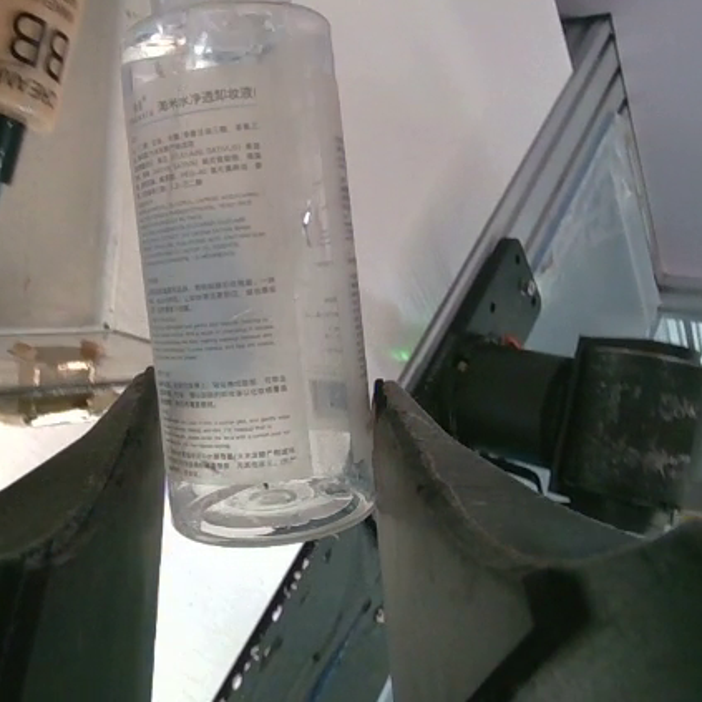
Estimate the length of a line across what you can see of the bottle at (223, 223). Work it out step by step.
Physical span ≈ 3.8 cm
Edge pixels: (139, 232), (349, 211)
Span in the image = √((349 − 139)² + (232 − 211)²) = 211 px
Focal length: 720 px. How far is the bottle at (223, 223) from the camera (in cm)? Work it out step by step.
Depth = focal length × physical span / span in the image = 720 × 3.8 / 211 = 13.0 cm
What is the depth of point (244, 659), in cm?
32.4
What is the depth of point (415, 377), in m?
0.394
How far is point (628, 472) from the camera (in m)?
0.312
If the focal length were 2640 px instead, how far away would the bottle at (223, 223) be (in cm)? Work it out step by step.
Depth = focal length × physical span / span in the image = 2640 × 3.8 / 211 = 47.5 cm
